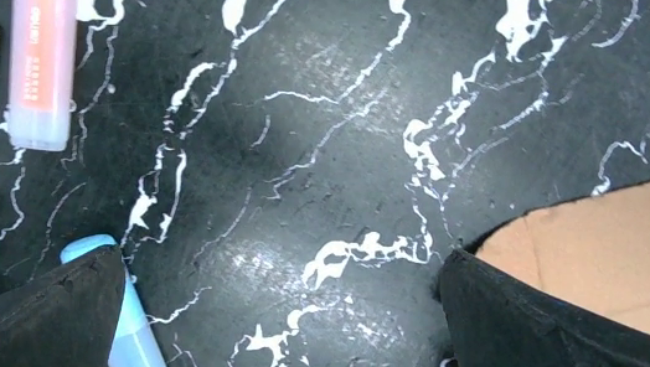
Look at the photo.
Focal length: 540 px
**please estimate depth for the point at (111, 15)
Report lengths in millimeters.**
218 millimeters

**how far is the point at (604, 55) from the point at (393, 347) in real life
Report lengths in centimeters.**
17.6 centimeters

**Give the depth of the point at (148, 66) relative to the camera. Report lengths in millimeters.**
225 millimeters

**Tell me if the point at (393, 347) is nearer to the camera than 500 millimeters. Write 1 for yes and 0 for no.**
1

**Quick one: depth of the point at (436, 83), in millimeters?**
252 millimeters

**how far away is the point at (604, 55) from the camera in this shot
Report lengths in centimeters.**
26.5 centimeters

